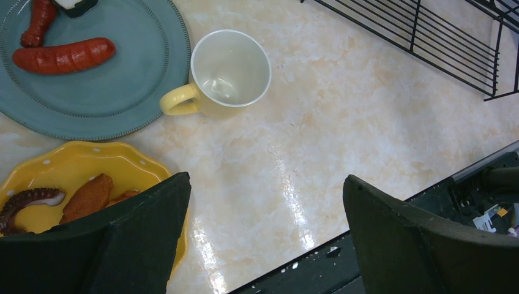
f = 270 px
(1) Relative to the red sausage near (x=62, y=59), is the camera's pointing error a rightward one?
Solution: yes
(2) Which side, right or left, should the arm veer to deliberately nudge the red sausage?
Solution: left
